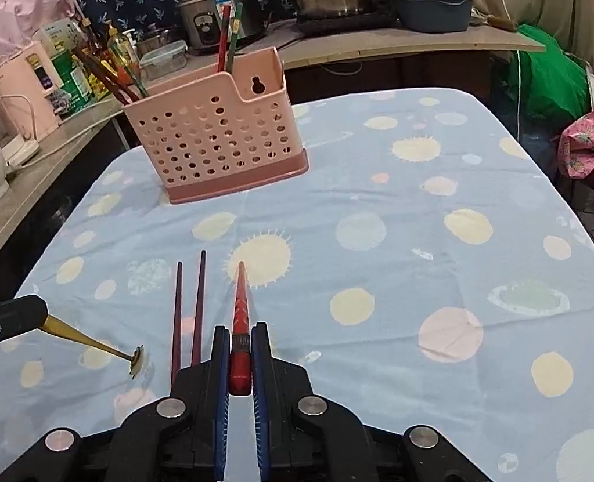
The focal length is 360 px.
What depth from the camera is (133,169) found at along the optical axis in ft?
1.876

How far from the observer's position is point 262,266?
1.076 feet

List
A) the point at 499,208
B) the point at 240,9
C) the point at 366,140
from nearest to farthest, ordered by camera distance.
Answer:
the point at 499,208, the point at 366,140, the point at 240,9

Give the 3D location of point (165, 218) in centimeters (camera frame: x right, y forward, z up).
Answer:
(-16.2, 42.7, 2.9)

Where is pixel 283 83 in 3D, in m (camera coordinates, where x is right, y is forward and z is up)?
(-0.011, 0.386, 0.181)

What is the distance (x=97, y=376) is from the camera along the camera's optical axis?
26.9 cm

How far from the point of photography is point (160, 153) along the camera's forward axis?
404 mm

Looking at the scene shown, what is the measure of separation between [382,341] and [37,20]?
4.787 feet

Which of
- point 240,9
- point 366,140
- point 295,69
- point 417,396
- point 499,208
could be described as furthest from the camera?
point 240,9

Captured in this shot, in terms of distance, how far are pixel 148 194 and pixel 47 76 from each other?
59.8 centimetres

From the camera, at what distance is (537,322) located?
0.223m

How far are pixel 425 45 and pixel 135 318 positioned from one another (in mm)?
781

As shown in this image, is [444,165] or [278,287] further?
[444,165]

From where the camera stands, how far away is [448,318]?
0.809ft

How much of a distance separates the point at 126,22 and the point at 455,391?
156.7cm

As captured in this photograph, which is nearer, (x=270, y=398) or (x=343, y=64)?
(x=270, y=398)

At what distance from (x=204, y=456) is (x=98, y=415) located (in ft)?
0.817

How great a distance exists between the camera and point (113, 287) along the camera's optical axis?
0.352 m

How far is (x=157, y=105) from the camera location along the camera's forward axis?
0.357 m

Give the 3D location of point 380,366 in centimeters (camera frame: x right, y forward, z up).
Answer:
(6.0, 23.3, -8.5)

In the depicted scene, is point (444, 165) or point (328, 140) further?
point (328, 140)

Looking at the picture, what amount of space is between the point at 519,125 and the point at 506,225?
0.834 metres

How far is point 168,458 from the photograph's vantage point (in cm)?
6.0
